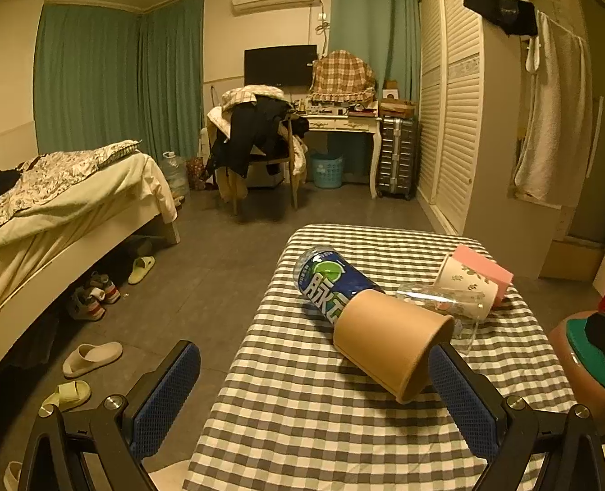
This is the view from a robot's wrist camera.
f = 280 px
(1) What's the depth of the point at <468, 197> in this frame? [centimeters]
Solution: From where the picture was taken, the point at <468, 197> is about 115.5 cm away.
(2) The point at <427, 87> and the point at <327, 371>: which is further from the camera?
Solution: From the camera's viewpoint, the farther of the point at <427, 87> and the point at <327, 371> is the point at <427, 87>.
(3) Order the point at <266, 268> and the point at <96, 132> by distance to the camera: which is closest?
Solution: From the camera's viewpoint, the closer of the point at <266, 268> and the point at <96, 132> is the point at <266, 268>.
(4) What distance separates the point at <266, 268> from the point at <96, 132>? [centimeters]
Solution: The distance of the point at <266, 268> from the point at <96, 132> is about 261.4 cm.
